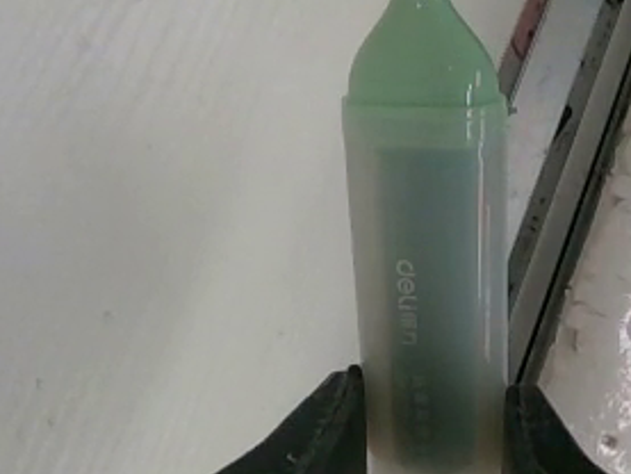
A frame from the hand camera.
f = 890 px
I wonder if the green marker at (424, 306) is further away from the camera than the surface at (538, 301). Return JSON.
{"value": false}
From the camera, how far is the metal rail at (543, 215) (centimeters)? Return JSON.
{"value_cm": 32.3}
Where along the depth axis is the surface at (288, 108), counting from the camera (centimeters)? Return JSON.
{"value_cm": 28.5}
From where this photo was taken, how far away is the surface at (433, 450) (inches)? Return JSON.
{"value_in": 5.4}
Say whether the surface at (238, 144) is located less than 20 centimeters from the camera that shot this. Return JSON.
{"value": false}
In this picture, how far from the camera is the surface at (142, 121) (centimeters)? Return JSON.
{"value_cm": 27.3}
